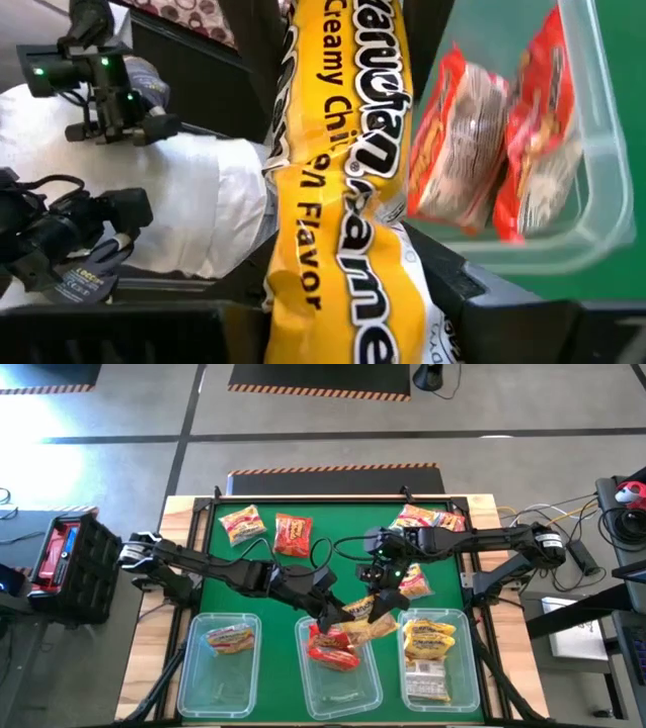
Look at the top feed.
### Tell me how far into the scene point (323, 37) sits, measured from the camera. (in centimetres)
7.9 cm.

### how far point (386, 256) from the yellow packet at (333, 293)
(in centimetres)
1.3 cm.

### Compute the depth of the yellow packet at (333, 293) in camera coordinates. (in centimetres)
5.4 cm.

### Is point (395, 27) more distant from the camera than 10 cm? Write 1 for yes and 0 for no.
0

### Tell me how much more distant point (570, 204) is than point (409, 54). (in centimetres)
13.8 cm.

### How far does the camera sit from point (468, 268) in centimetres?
7.1 cm.

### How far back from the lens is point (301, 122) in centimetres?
7.1 cm.

